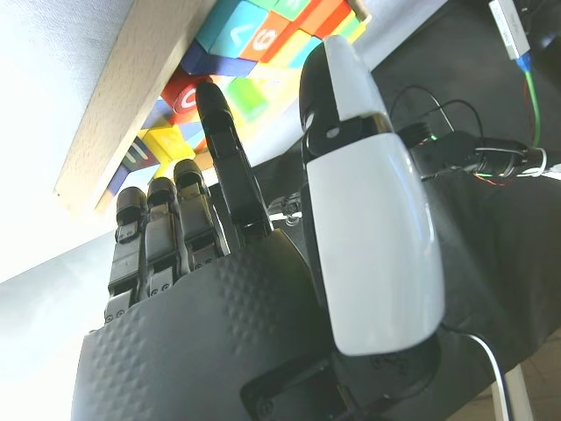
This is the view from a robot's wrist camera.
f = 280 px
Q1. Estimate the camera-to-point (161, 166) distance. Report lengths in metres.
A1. 0.193

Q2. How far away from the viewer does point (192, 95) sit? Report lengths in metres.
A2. 0.148

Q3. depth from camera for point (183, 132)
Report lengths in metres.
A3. 0.222

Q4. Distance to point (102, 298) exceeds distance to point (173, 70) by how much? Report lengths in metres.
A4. 0.191

